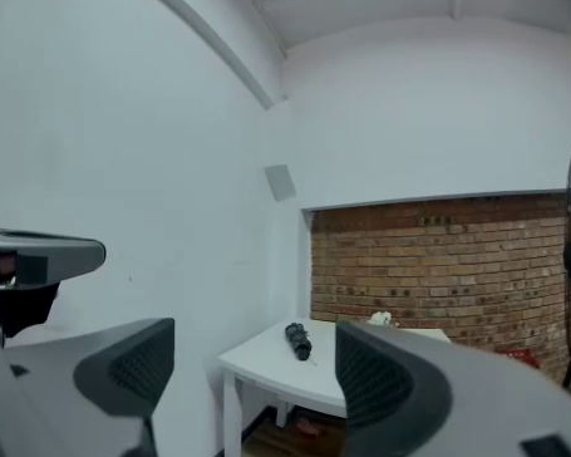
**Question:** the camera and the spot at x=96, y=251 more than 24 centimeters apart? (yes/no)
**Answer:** no

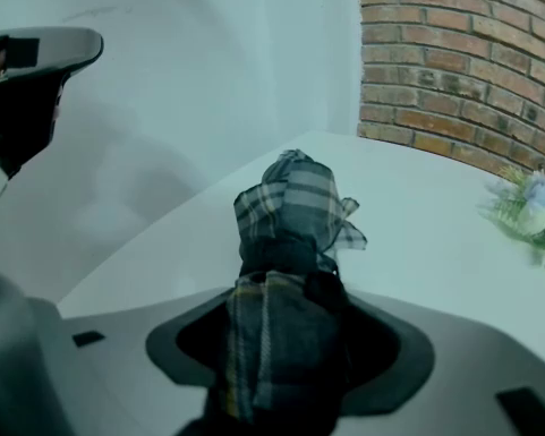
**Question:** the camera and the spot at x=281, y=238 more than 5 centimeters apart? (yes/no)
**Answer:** yes

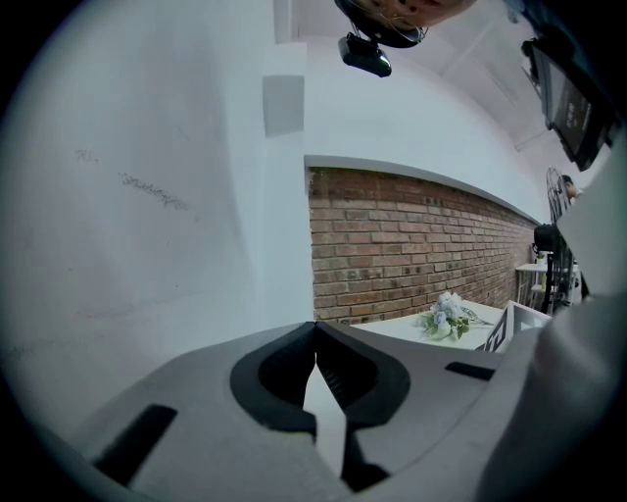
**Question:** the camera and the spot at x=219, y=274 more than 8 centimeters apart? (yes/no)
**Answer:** yes

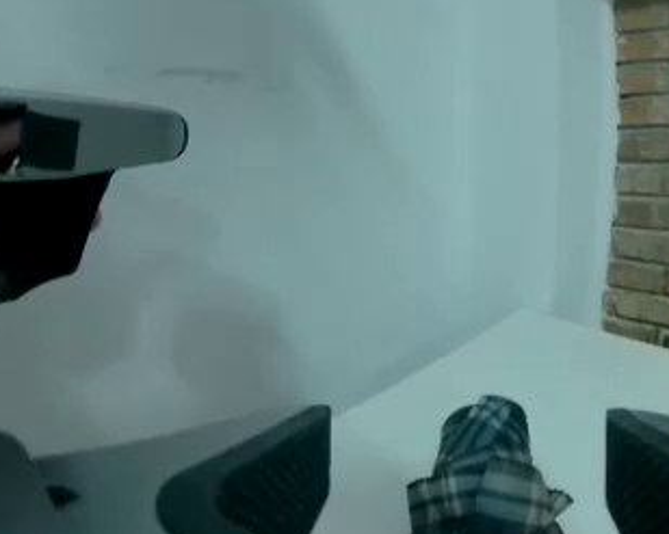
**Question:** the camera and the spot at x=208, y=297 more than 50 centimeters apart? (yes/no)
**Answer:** no

